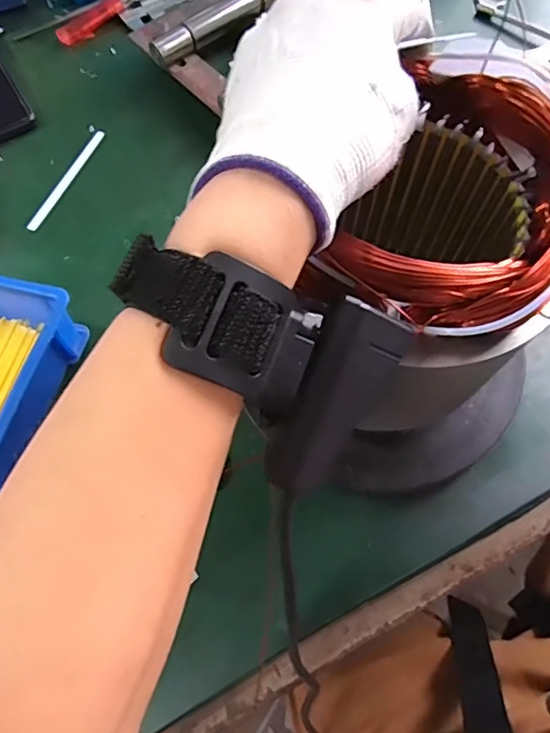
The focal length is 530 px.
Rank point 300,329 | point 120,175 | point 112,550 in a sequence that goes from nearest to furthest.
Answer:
point 112,550 → point 300,329 → point 120,175

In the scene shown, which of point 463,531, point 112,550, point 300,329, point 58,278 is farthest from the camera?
point 58,278

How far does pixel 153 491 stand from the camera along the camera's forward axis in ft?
0.478

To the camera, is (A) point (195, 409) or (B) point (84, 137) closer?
(A) point (195, 409)

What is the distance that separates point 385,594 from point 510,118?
264 millimetres

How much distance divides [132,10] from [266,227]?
0.490 meters

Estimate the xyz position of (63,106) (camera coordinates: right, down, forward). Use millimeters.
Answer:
(-191, -237, 461)

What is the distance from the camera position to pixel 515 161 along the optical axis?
0.800 feet

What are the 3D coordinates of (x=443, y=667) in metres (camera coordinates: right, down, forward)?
(0.147, 0.259, 0.492)

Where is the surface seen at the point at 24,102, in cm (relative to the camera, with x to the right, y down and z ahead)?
(-22.1, -23.5, 45.1)

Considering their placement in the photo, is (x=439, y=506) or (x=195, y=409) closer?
(x=195, y=409)

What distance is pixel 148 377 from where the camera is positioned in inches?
5.73

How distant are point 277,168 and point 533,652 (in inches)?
20.46

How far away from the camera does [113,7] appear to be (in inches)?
19.53

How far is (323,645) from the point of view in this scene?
31.8 centimetres

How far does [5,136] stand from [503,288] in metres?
0.441

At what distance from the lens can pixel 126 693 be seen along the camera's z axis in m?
0.147

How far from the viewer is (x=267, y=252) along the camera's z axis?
15.4cm

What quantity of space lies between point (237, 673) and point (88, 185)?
0.370 m

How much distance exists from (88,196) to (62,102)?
110 mm

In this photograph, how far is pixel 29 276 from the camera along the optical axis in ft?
1.288

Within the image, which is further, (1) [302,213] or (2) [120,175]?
(2) [120,175]

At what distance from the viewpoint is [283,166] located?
0.153m
